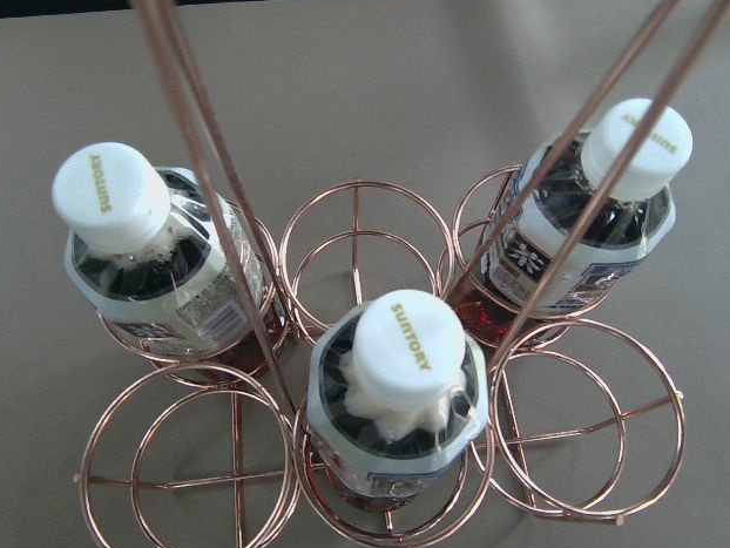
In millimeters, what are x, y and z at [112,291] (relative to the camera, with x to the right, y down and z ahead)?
(-89, 6, 193)

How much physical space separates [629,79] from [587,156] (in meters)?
0.35

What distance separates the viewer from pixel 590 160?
0.643 ft

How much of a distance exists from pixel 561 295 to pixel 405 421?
0.342 feet

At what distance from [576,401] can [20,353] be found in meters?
0.37

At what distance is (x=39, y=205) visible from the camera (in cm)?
40.5

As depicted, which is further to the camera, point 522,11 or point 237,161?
point 522,11

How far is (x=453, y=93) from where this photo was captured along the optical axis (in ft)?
1.52

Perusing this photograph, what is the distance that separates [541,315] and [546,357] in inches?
5.18

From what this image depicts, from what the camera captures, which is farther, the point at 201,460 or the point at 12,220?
the point at 12,220

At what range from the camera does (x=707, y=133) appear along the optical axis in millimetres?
460

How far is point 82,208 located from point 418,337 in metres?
0.10

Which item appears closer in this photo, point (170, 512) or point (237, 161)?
point (170, 512)

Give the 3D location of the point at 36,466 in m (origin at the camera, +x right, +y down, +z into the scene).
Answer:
(-0.201, 0.118, 0.333)

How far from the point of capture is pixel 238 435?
34.5 centimetres

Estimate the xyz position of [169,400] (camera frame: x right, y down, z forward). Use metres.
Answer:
(-0.126, 0.082, 0.352)

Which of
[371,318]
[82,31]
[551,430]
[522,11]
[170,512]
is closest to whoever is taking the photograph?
[371,318]

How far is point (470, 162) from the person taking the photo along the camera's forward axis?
0.44 metres

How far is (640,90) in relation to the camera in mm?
475

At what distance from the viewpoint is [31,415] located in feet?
1.13

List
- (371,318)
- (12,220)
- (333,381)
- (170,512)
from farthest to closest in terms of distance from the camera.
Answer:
1. (12,220)
2. (170,512)
3. (333,381)
4. (371,318)

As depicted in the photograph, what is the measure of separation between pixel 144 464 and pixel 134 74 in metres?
0.32

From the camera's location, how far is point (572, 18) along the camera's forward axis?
0.51m
